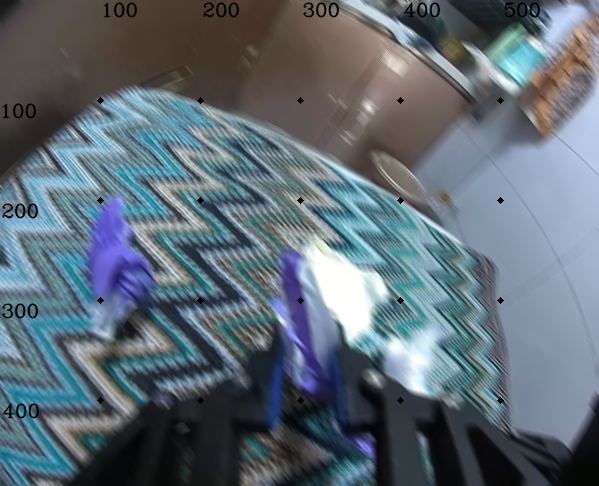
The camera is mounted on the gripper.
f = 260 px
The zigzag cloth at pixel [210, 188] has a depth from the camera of 19.4 centimetres.
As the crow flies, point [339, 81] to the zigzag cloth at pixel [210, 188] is 101.5 centimetres.
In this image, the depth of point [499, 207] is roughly 76.5 centimetres.
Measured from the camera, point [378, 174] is 92.7 centimetres away.
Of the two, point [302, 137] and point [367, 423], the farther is point [302, 137].
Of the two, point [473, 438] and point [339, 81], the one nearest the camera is point [473, 438].
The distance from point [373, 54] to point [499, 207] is 78.0 centimetres.
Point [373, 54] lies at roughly 82.6 centimetres from the camera.
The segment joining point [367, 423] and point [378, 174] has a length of 96.2 centimetres.
